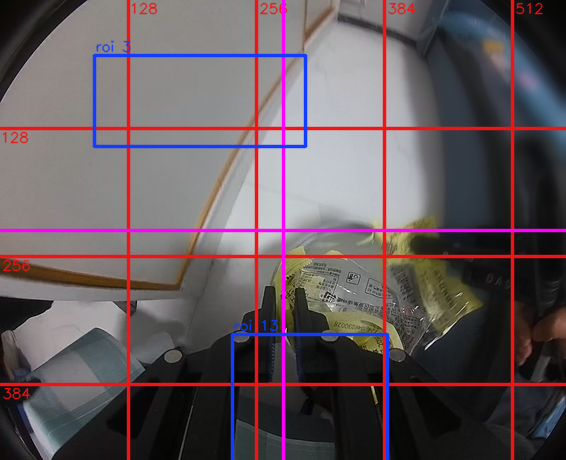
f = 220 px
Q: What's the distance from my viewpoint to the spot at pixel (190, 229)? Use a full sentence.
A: Along the camera's viewing axis, the spot at pixel (190, 229) is 14.6 inches out.
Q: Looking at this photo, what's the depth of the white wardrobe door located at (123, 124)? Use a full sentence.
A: The white wardrobe door located at (123, 124) is at a depth of 6.2 inches.
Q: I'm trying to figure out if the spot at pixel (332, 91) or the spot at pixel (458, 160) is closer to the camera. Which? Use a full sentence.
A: Between the spot at pixel (458, 160) and the spot at pixel (332, 91), the nearer to the camera turns out to be the spot at pixel (458, 160).
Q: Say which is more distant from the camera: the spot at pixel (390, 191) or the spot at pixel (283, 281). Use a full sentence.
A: When the spot at pixel (390, 191) and the spot at pixel (283, 281) are compared by camera distance, the farther is the spot at pixel (390, 191).
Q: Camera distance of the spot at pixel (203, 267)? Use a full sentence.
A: The distance from the camera to the spot at pixel (203, 267) is 17.0 inches.
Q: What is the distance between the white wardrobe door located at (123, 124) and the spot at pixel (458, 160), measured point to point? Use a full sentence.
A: The white wardrobe door located at (123, 124) and the spot at pixel (458, 160) are 26.0 inches apart.
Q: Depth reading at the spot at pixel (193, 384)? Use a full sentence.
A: From the lens, the spot at pixel (193, 384) is about 2.4 inches away.
